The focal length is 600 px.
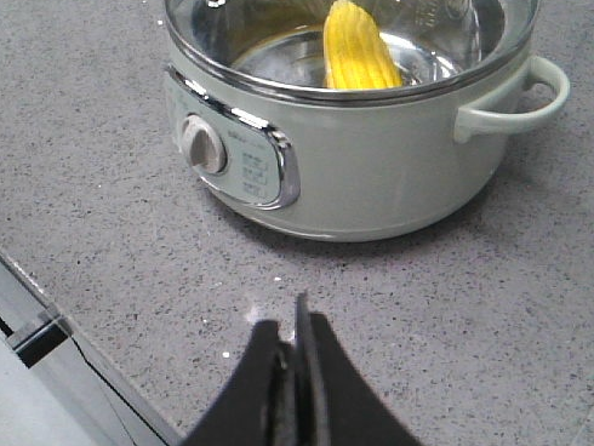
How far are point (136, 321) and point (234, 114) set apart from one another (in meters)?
0.150

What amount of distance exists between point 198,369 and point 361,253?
13.6 cm

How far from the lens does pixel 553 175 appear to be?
18.29 inches

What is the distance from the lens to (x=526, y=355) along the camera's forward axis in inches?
14.39

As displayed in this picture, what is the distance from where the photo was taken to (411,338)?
0.374m

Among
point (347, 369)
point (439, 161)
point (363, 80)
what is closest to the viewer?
point (347, 369)

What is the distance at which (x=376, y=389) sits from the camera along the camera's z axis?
1.156 feet

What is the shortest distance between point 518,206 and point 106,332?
301 millimetres

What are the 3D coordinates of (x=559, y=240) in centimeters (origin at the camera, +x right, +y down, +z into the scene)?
(18.2, 1.2, 42.3)

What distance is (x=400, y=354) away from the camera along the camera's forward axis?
14.46 inches

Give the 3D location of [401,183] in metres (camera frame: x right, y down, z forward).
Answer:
(0.062, -0.024, 0.357)

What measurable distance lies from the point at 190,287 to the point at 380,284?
0.414 ft

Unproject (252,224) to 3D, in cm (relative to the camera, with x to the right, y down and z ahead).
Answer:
(-3.2, 0.1, 43.6)

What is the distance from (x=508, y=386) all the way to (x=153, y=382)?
0.207 meters

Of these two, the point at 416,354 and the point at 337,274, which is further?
the point at 337,274

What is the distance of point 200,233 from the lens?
432 mm

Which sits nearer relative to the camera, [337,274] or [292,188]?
[292,188]

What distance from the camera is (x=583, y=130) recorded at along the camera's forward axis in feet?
1.633

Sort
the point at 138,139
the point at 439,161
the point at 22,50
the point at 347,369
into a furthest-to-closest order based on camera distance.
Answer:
the point at 22,50 → the point at 138,139 → the point at 439,161 → the point at 347,369

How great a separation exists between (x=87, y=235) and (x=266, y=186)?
0.155 meters

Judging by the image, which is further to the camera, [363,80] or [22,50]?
[22,50]

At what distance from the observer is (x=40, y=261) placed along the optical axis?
418 millimetres

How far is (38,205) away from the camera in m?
0.452
